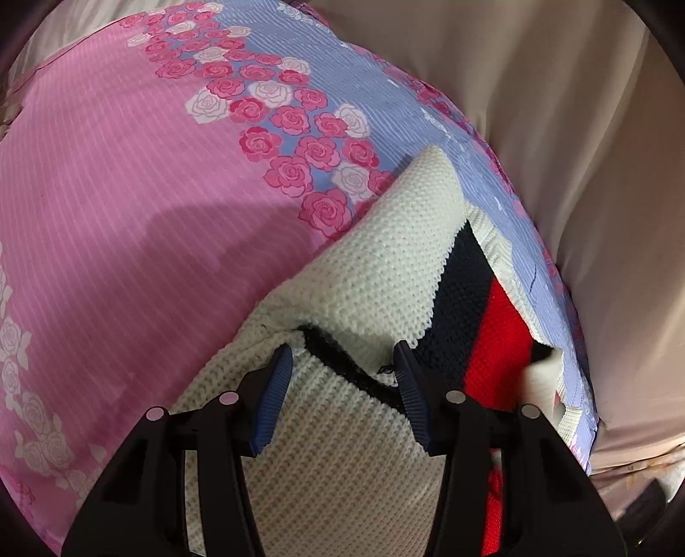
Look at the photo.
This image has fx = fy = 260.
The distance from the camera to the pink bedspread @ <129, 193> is 0.11 m.
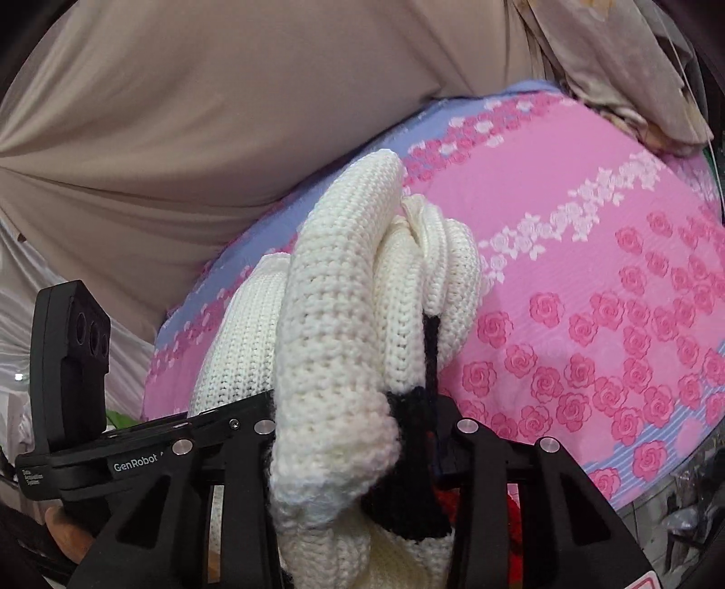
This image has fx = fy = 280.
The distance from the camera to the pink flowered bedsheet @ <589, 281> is 0.22 m.
